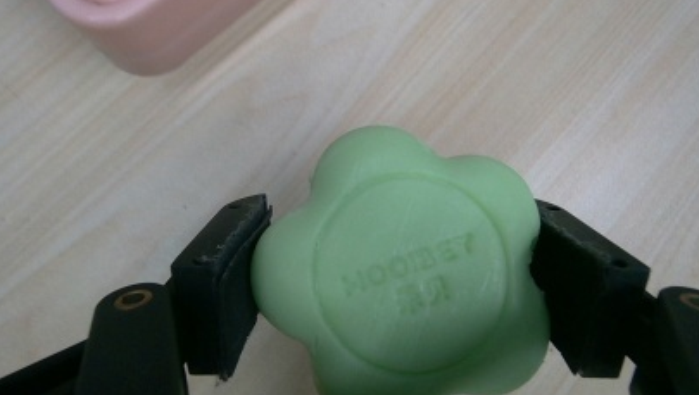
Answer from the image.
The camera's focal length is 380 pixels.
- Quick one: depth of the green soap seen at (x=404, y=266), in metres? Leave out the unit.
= 0.072
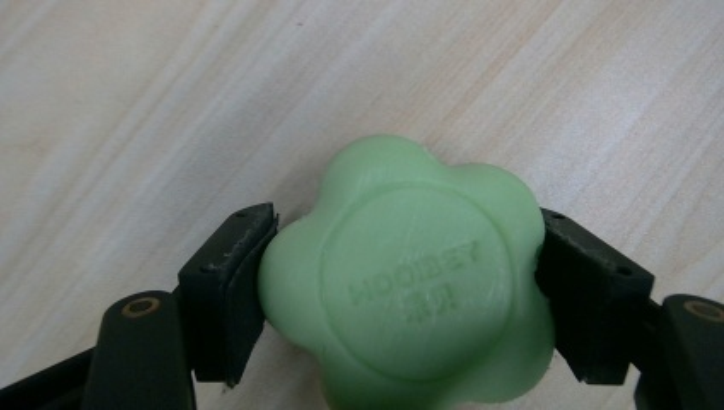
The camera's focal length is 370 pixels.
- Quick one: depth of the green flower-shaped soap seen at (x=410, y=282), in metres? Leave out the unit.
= 0.072
